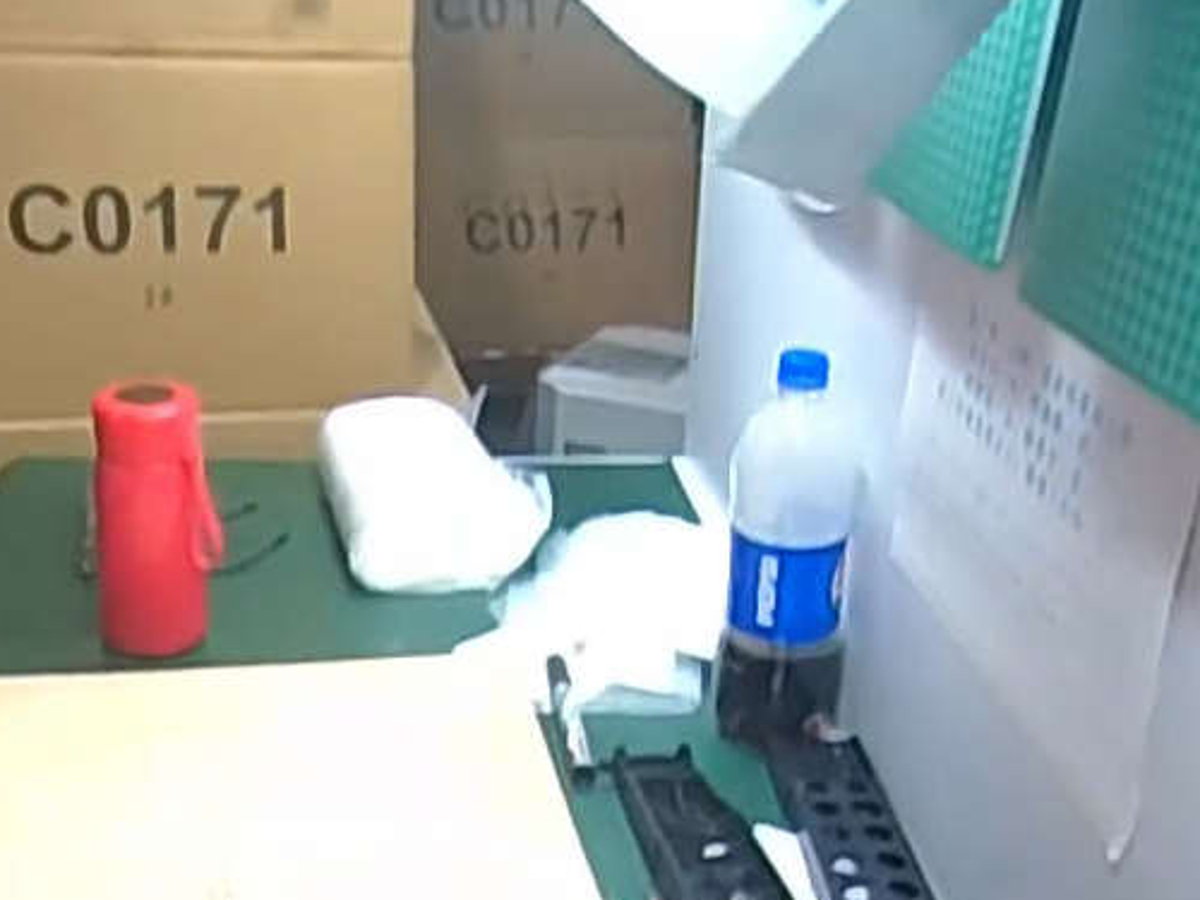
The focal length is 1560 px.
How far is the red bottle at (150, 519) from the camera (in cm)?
104.7
